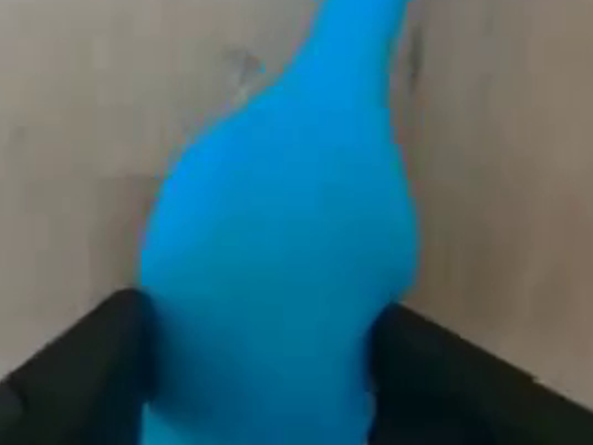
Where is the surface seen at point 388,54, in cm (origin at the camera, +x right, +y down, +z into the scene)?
(1.1, -2.2, 9.5)

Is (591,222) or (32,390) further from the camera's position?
(591,222)

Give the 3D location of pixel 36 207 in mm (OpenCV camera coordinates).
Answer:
(-37, -2, 98)

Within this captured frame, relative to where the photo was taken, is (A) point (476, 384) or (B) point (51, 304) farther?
(B) point (51, 304)

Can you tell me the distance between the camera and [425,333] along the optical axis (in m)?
0.093

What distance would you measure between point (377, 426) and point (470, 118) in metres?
0.045

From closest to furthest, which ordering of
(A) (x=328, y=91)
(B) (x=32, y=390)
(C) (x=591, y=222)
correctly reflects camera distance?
(B) (x=32, y=390), (A) (x=328, y=91), (C) (x=591, y=222)

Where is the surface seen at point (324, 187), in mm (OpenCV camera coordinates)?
(3, -5, 93)

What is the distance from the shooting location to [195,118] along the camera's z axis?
0.099 meters

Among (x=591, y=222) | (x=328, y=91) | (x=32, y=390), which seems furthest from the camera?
(x=591, y=222)

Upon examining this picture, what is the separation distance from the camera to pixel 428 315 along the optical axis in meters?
0.113

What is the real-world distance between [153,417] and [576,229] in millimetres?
67

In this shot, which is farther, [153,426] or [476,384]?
[153,426]

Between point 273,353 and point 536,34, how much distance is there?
5.7 cm

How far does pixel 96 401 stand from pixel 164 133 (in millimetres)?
42

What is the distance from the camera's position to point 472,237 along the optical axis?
0.363 feet

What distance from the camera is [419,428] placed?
0.278 ft

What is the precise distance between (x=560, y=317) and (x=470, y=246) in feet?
0.061

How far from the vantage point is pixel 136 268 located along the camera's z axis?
0.103 metres

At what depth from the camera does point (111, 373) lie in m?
0.077

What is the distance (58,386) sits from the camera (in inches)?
2.78

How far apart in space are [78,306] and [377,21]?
58mm

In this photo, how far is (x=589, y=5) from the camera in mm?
105
